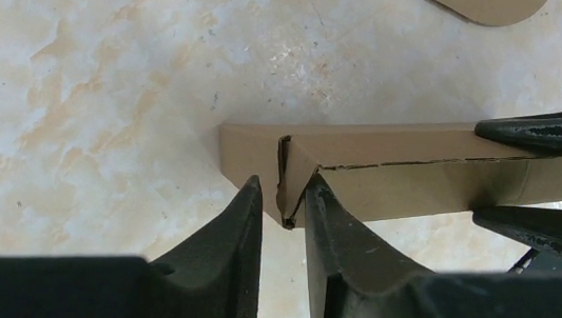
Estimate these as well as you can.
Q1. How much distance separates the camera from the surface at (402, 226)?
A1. Approximately 31.8 cm.

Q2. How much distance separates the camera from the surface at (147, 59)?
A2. Approximately 26.1 cm.

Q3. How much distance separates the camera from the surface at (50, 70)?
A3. Approximately 24.7 cm.

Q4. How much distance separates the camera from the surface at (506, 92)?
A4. Approximately 33.5 cm.

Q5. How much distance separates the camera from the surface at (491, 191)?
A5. Approximately 16.8 cm.

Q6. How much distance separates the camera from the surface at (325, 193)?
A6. Approximately 12.8 cm.

